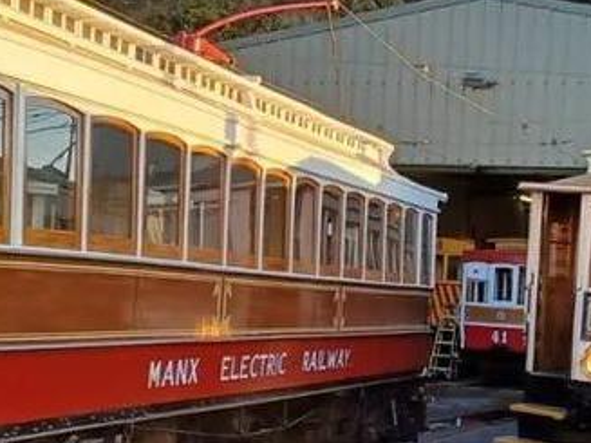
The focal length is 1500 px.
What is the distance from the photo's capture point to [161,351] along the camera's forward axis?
384 inches

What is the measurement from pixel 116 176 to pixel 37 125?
3.21 ft

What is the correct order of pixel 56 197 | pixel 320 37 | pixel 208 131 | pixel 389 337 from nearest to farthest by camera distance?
1. pixel 56 197
2. pixel 208 131
3. pixel 389 337
4. pixel 320 37

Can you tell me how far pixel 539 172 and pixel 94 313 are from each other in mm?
21253

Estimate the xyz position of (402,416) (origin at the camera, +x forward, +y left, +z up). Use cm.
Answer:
(1641, -116, -213)

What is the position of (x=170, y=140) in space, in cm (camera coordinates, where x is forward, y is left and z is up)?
(979, 82, 53)

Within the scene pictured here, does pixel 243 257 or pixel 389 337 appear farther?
pixel 389 337

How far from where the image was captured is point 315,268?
42.4 ft

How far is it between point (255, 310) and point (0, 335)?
398cm

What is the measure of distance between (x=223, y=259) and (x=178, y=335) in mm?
972

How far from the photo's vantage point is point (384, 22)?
29.5m

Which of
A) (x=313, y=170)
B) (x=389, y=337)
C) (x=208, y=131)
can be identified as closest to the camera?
(x=208, y=131)

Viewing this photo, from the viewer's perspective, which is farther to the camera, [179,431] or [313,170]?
[313,170]

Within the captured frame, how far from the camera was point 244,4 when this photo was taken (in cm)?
4274

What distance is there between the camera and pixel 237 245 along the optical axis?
11084 mm

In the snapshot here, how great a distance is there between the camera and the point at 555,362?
50.8 ft

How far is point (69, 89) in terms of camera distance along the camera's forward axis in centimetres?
844

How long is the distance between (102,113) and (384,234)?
22.0 ft

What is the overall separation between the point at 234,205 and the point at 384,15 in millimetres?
18996

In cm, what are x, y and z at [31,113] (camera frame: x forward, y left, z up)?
(806, 142, 58)

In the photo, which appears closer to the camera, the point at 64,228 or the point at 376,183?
the point at 64,228

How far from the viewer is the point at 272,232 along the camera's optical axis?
466 inches

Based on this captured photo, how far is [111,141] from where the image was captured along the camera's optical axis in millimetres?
8966
